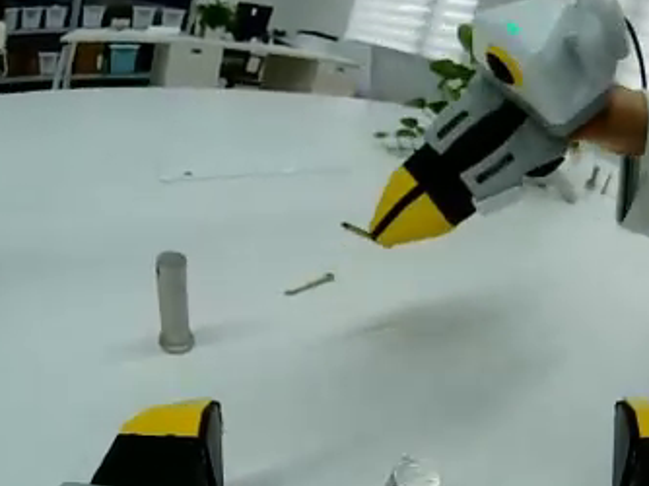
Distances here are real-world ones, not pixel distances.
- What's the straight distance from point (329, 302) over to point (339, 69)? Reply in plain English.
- I'd say 3112 millimetres.
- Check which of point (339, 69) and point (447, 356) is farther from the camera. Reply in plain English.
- It's point (339, 69).
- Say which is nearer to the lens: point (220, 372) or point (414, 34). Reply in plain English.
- Looks like point (220, 372).
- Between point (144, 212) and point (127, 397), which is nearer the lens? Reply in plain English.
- Point (127, 397) is closest.
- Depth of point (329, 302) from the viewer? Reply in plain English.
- 336 millimetres from the camera.
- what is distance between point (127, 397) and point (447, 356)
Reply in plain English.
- Approximately 229 millimetres.
